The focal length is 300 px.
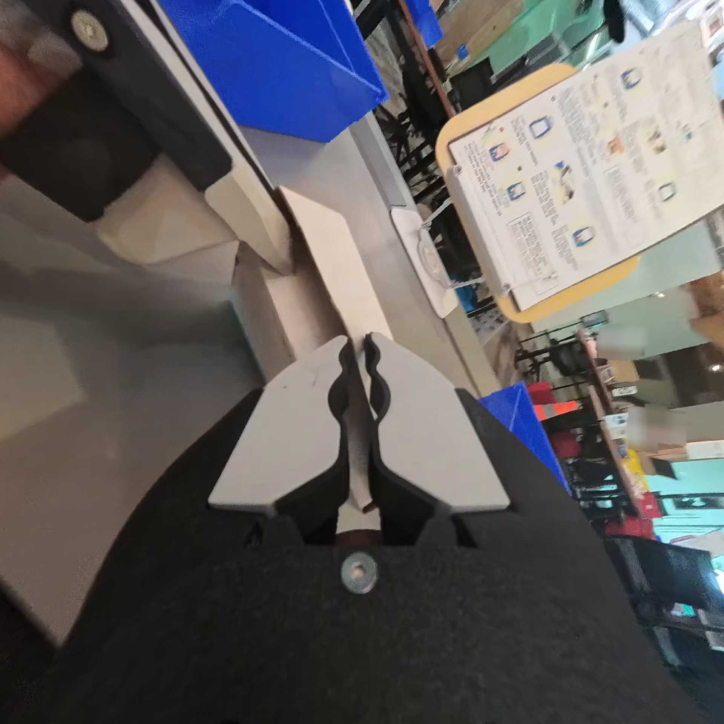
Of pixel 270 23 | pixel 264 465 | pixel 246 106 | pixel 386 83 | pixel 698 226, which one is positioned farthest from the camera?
pixel 698 226

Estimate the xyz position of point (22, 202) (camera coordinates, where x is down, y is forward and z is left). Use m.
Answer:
(-0.083, 0.158, 0.176)

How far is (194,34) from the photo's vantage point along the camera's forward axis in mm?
194

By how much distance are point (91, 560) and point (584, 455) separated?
555.1 centimetres

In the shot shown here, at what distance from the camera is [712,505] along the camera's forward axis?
412.8 centimetres

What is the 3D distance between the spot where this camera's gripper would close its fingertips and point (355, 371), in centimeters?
1.6

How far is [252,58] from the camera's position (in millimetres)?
233

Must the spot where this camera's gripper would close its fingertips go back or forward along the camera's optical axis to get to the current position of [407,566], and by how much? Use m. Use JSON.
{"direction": "back", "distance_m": 0.093}

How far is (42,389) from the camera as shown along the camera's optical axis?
142 millimetres

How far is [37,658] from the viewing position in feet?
0.389

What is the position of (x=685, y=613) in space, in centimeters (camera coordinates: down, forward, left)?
(186.0, 224.4, -239.2)

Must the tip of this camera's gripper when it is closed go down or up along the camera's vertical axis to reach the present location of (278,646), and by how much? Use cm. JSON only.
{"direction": "down", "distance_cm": 4.9}

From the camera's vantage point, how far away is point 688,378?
499.4 cm

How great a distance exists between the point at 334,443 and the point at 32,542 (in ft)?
0.489

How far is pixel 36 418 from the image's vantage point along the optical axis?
13.8 cm

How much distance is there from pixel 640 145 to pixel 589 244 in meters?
0.161

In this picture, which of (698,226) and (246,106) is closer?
(246,106)

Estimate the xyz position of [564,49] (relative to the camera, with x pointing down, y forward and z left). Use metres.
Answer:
(-1.435, 1.395, -0.929)

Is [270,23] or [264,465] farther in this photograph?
[270,23]

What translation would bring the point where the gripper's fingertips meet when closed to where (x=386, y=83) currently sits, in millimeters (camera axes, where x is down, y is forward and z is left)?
(-3355, 3527, -299)

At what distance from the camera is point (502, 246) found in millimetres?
484

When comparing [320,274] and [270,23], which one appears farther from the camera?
[270,23]

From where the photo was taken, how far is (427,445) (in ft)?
0.250

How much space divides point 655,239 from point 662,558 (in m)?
2.685

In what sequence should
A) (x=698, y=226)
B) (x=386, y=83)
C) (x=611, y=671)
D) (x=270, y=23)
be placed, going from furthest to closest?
(x=698, y=226) > (x=386, y=83) > (x=270, y=23) > (x=611, y=671)

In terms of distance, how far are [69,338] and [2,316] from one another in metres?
0.024

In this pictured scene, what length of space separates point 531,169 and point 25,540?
0.641 metres
